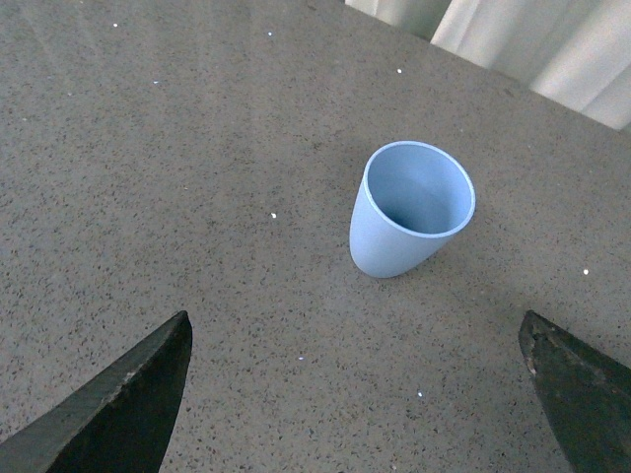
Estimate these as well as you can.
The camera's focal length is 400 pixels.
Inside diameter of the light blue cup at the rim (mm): 75 mm
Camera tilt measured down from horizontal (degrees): 58°
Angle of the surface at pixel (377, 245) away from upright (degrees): 9°
